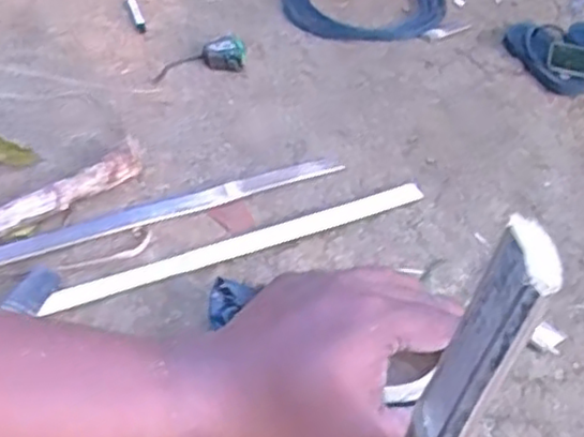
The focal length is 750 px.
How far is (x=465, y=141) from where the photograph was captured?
1.248 metres

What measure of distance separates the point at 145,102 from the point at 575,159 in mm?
749

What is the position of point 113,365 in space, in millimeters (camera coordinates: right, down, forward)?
(-75, 62, 318)

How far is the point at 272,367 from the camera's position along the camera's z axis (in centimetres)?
32.8

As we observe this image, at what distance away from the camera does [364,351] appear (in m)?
0.328

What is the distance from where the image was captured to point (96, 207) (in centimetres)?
112.9

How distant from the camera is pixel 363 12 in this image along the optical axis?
1585 mm

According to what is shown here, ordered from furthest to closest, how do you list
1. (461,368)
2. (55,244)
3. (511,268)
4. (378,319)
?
(55,244) → (378,319) → (461,368) → (511,268)

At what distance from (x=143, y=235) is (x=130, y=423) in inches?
31.29

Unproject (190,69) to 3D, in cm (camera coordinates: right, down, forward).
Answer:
(-19.2, -28.2, 141.7)

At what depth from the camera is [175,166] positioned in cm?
123.0

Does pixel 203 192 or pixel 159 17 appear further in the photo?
pixel 159 17

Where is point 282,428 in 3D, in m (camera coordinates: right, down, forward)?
(-0.004, 0.090, 0.322)

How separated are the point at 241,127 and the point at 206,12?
38.5 cm

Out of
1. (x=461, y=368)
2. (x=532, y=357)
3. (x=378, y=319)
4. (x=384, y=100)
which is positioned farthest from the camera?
(x=384, y=100)

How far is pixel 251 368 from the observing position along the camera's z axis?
0.331 metres

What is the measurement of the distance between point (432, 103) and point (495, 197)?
0.273m

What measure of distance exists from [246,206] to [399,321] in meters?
0.807

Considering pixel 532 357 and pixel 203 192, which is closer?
pixel 532 357

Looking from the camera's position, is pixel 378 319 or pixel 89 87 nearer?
pixel 378 319

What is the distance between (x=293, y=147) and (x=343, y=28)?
39.1 centimetres

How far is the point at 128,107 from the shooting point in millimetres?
1318

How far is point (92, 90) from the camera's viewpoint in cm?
135.6
